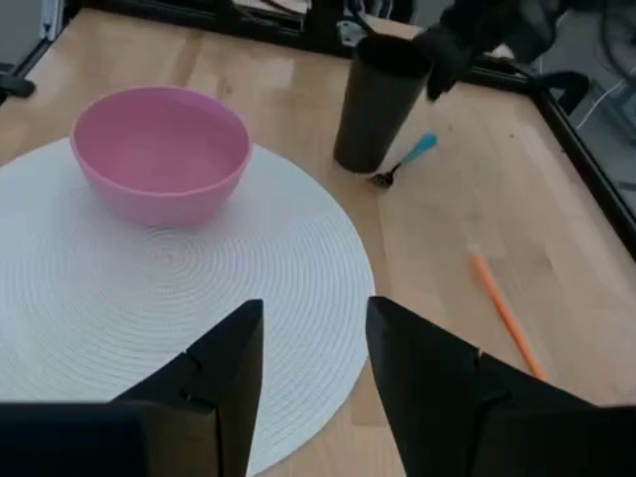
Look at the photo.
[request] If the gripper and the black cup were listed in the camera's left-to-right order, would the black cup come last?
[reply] Yes.
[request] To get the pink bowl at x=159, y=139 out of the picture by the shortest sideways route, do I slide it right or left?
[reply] Left.
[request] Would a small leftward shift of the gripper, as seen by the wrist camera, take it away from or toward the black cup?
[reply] Away from.
